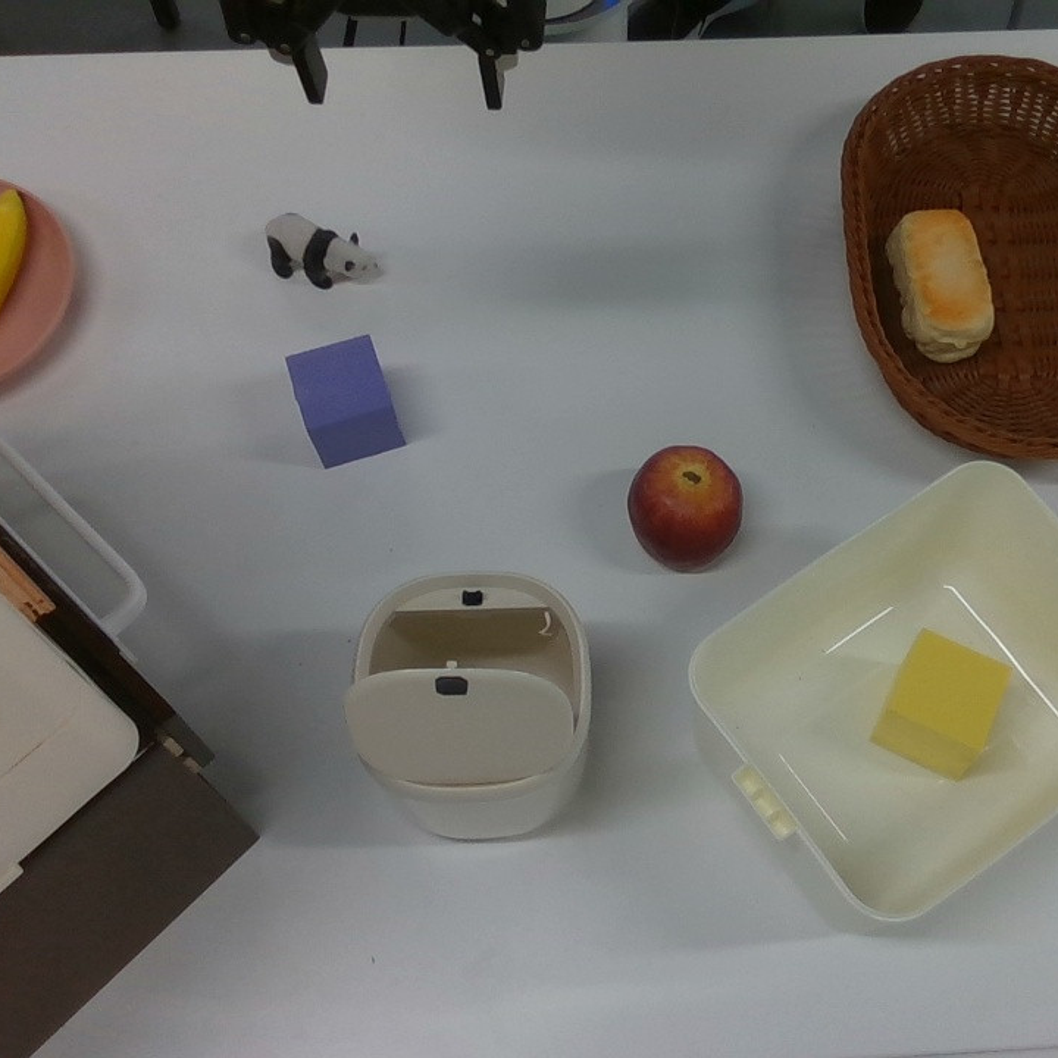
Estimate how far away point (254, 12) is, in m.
0.633
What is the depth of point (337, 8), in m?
0.606
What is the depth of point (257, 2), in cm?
63.6
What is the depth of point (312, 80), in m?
0.664
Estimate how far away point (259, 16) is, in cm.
63.3
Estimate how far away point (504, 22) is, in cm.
63.0
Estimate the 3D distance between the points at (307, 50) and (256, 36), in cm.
2.6
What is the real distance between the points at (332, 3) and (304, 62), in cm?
5.7
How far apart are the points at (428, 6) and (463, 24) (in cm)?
1.9
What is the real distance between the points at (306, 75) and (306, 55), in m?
0.011
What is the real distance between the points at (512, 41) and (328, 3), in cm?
8.6
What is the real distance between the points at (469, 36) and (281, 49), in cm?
9.4
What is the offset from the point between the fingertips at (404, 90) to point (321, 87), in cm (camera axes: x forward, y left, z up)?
-0.2, 4.3, 0.1
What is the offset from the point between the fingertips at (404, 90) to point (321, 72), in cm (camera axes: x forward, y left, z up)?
-0.3, 4.3, 0.8
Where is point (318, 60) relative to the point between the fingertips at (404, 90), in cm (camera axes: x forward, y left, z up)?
-0.7, 4.3, 1.3
